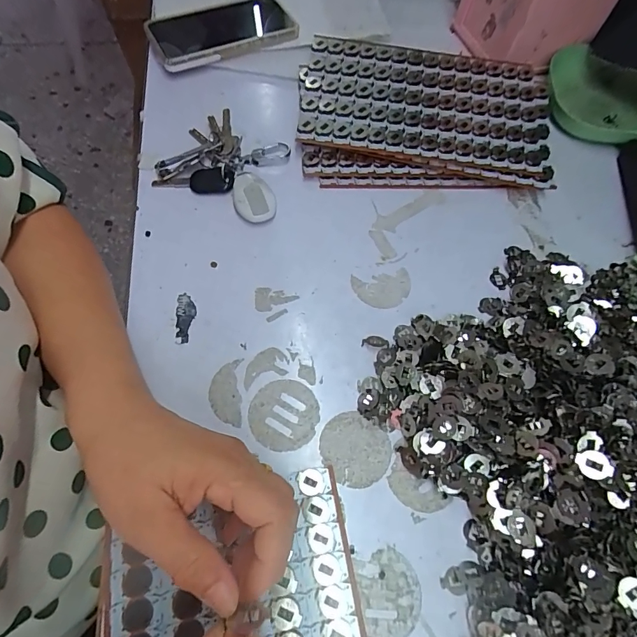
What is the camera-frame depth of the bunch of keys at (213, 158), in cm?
40.9
